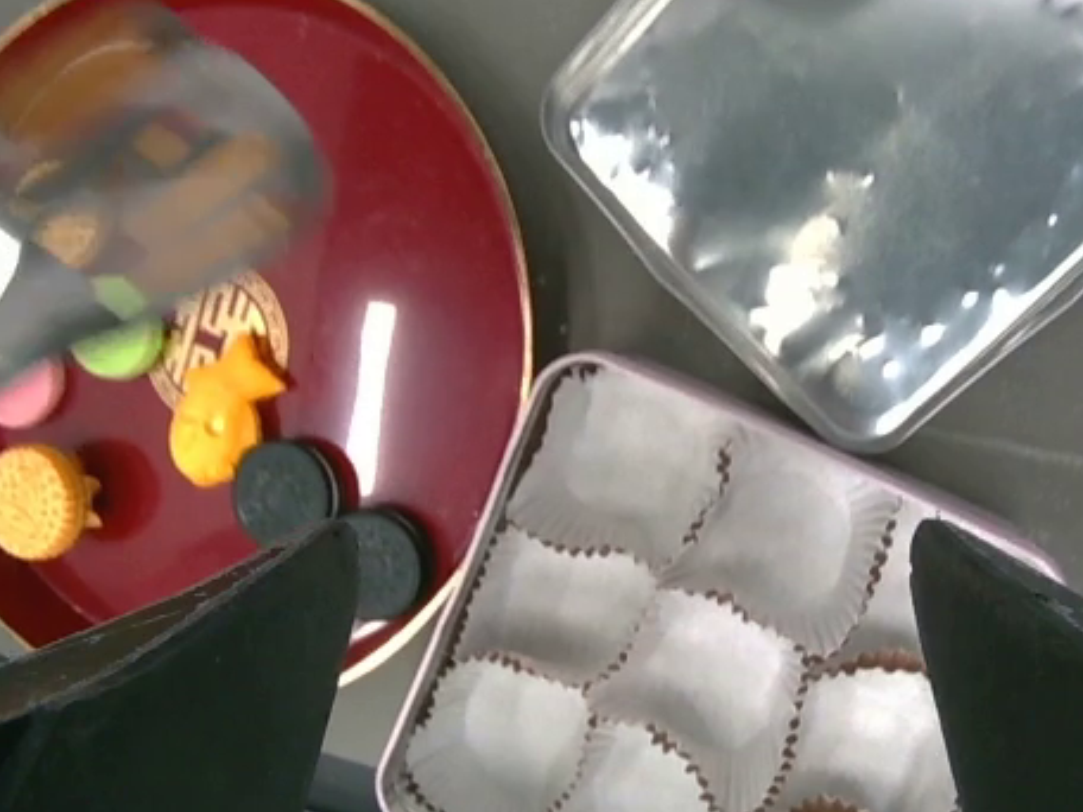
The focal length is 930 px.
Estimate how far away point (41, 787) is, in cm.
7.1
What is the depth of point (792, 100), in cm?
33.6
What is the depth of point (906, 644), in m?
0.312
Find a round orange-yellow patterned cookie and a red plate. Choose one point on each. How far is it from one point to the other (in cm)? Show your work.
Round orange-yellow patterned cookie: pixel (34, 487), depth ≈ 38.3 cm
Red plate: pixel (395, 316), depth ≈ 37.2 cm
Gap across the image ≈ 16.9 cm
Depth gap = 38.3 - 37.2 = 1.1 cm
Total distance = √(gap across the image² + depth gap²) = √(16.9² + 1.1²) = 16.9 cm
